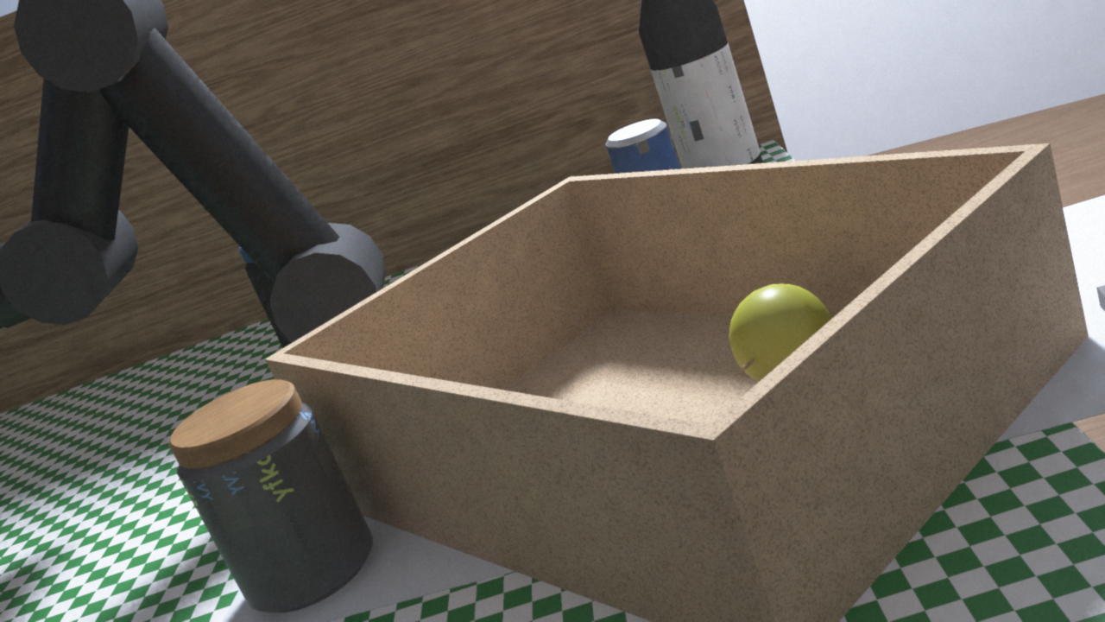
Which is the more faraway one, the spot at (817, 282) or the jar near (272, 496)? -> That would be the spot at (817, 282).
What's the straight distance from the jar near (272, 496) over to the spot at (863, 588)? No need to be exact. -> Approximately 33 cm.
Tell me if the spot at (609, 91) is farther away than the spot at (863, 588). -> yes
